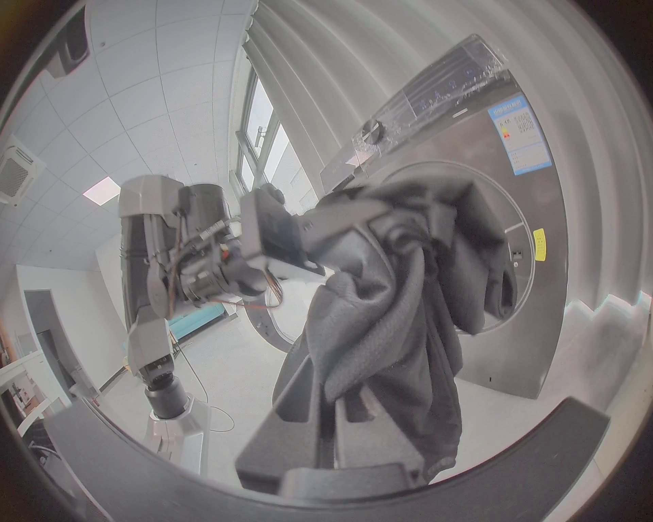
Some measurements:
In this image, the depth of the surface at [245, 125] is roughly 89.5 in.
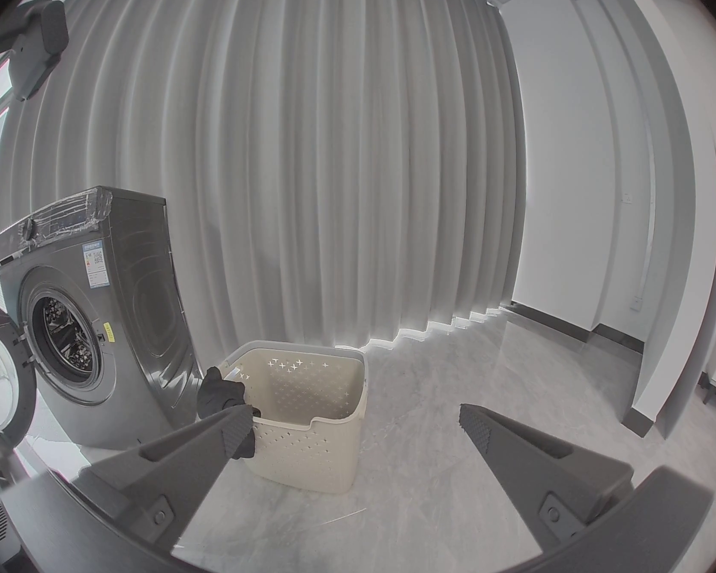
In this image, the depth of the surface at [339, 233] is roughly 39.6 in.
